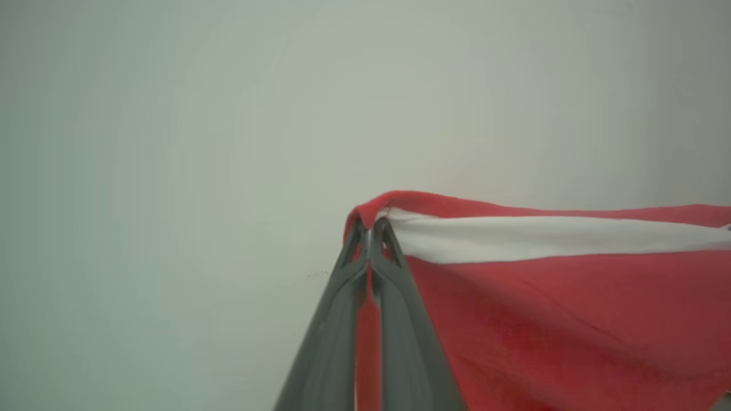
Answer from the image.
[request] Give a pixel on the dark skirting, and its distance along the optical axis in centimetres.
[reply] no dark skirting in view
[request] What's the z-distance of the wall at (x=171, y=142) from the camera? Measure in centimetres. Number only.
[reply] 32.4
